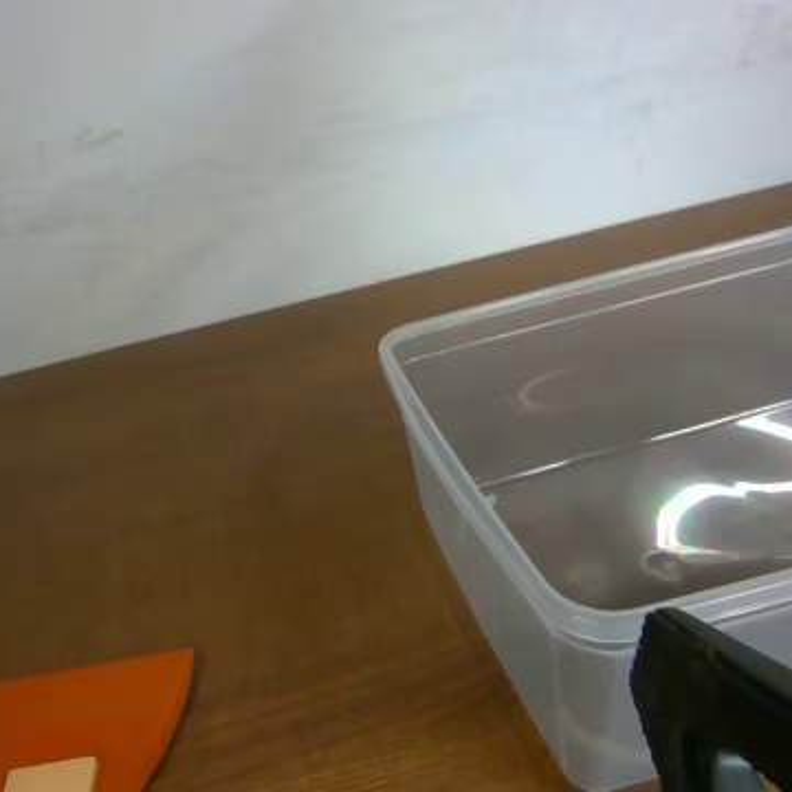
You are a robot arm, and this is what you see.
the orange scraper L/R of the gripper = left
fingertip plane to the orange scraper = 0.134 metres
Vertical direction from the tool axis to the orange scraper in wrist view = down
